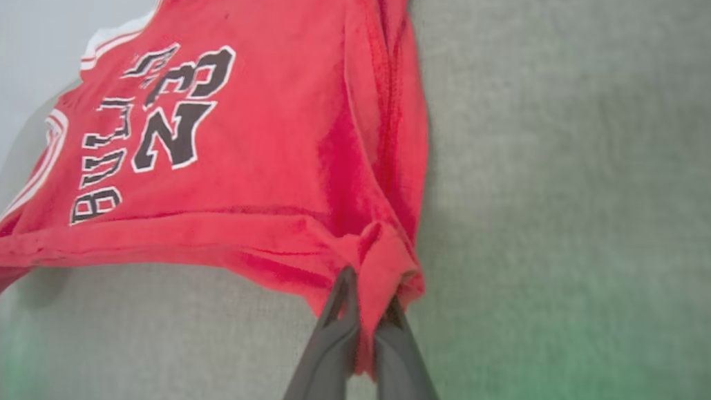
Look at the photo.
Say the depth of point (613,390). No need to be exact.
About 10 cm

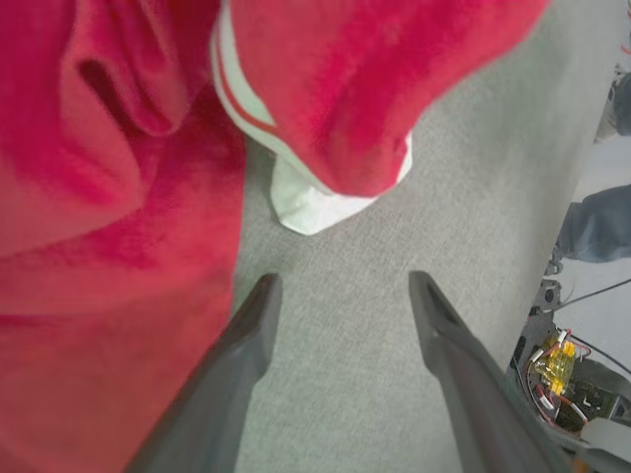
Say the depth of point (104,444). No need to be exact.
About 13 cm

